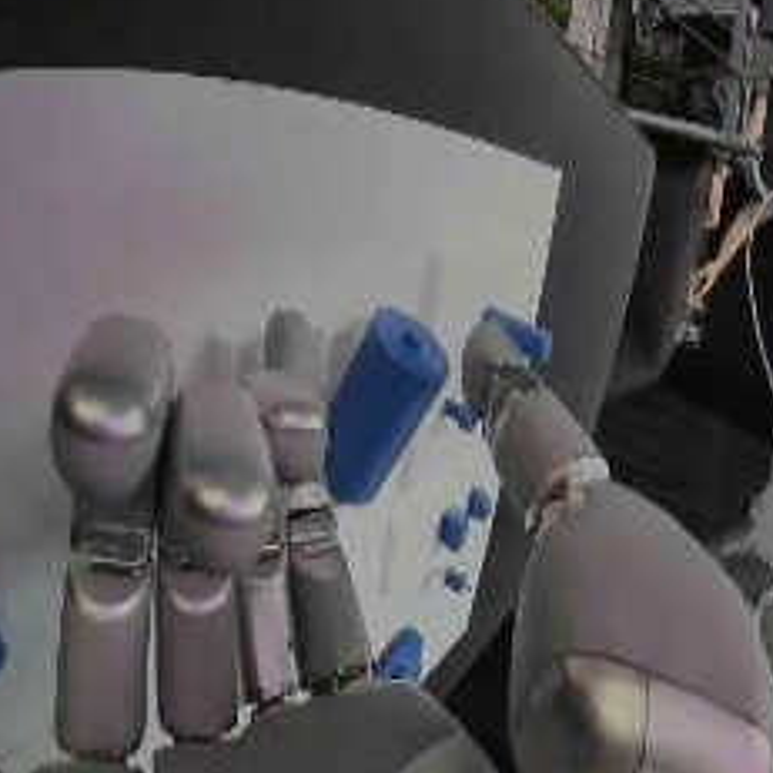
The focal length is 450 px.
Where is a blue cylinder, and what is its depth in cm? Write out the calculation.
Position in the image: (393, 376)
Endpoints: (339, 391), (414, 428)
Span in pixels = √((414 − 339)² + (428 − 391)²) = 84 px
Physical span ≈ 3.1 cm
Depth = focal length × physical span / span in pixels = 450 × 3.1 / 84 = 16.6 cm
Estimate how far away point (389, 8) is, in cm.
14.7
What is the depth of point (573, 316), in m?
0.43
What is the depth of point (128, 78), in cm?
9.2
